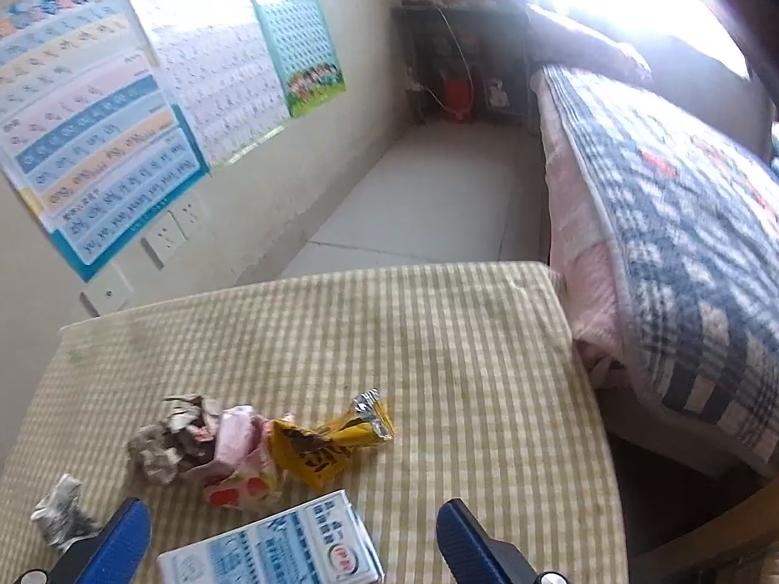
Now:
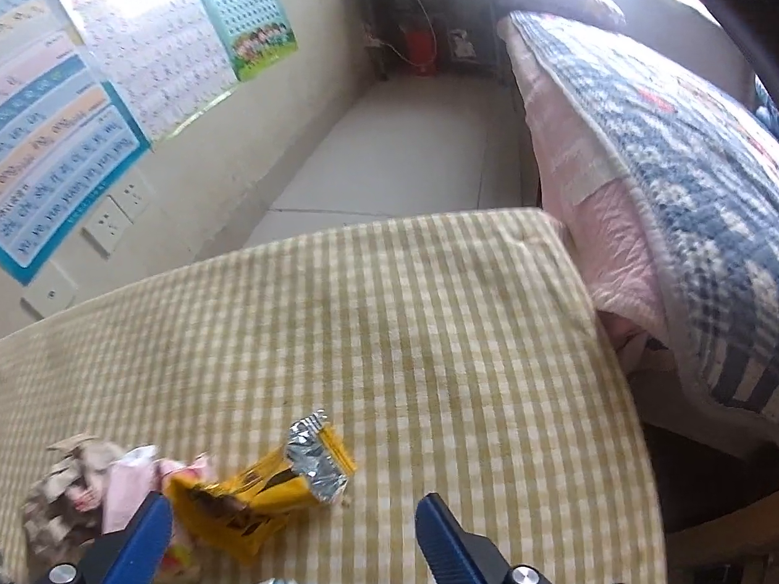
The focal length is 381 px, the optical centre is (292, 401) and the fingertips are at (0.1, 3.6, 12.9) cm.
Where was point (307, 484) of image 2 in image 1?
[371, 427]
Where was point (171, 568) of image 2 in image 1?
[259, 492]
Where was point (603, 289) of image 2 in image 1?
[580, 323]
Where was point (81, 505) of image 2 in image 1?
[200, 437]
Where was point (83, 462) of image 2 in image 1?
[202, 407]
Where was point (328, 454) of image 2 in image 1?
[379, 420]
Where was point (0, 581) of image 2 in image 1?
[78, 516]
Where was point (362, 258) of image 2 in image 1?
[404, 291]
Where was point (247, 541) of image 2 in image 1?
[317, 476]
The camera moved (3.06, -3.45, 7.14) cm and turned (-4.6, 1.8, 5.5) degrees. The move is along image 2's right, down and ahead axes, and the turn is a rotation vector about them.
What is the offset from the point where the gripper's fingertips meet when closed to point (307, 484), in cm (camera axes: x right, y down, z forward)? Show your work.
Same point in image 1: (371, 427)
Lens distortion: small
Without the rotation = (371, 427) rotated by (4.6, -1.8, -5.5) degrees = (359, 389)
Parallax in y = 389 - 484 = -95 px
Pixels from centre = 389 - 401 = -12 px
Depth = (focal length · move down - pixels from centre · move ahead) / parallax = (381 · (-3.45) - (-12) · 7.14) / (-95) = (-1314.45 - (-85.68)) / (-95) = -1228.77 / (-95) = 12.9 cm
Right of the camera = (x - centre x) · depth / focal length = (307 - 292) · 12.9 / 381 = 0.5 cm
Down from the camera = (y - centre y) · depth / focal length = (484 - 401) · 12.9 / 381 = 2.8 cm
From the fingertips = (right, down, depth) - fingertips = (0.5, 2.8, 12.9) - (0.1, 3.6, 12.9) = (0.4, -0.8, 0.0) cm
Would closing now pinch that exact spot? yes
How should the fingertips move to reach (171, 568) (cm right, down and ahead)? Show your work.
Same point in image 1: (259, 492)
Lens distortion: too large to triangulate
Depth ≈ 14.7 cm
Right of the camera ≈ -5.2 cm
Down from the camera ≈ 7.2 cm
From the fingertips = (right, down, depth) - fingertips = (-5.2, 7.2, 14.7) - (0.1, 3.6, 12.9) = (-5.3, 3.6, 1.8) cm
Would closing now pinch that exact spot? no
